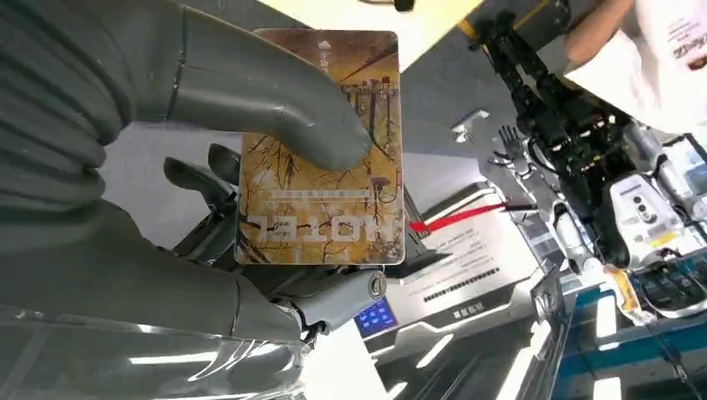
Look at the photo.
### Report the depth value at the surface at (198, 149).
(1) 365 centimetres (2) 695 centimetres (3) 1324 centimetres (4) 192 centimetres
4

